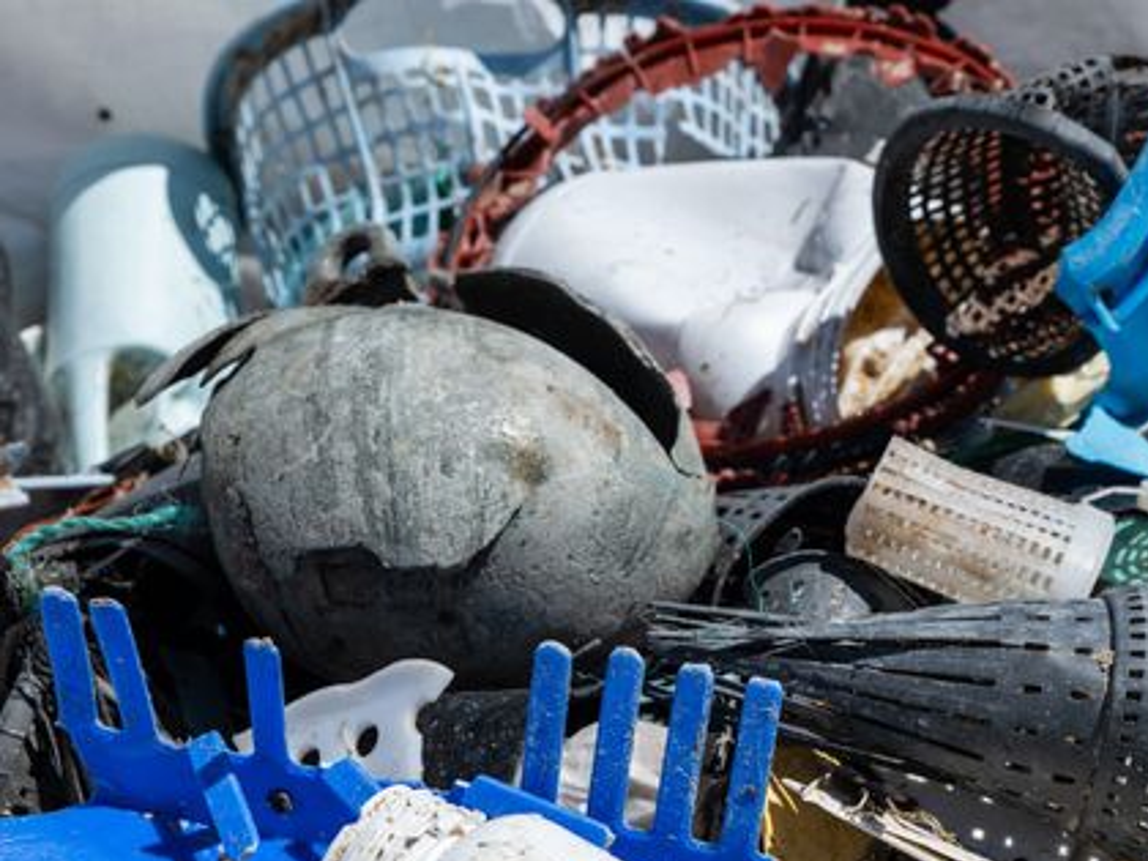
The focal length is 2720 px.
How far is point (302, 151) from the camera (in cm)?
133.1
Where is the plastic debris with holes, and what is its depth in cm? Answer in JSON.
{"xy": [1067, 706], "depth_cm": 85.2}
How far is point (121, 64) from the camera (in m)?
1.45
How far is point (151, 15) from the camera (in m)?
1.43
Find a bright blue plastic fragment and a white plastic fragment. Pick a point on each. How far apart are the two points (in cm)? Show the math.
Bright blue plastic fragment: at (343, 785), depth ≈ 79.6 cm
White plastic fragment: at (717, 266), depth ≈ 125.1 cm
Offset across the image ≈ 21.9 cm
Depth offset = 125.1 - 79.6 = 45.5 cm
Total distance = sqrt(offset across the image^2 + depth offset^2) = sqrt(21.9^2 + 45.5^2) = 50.5 cm
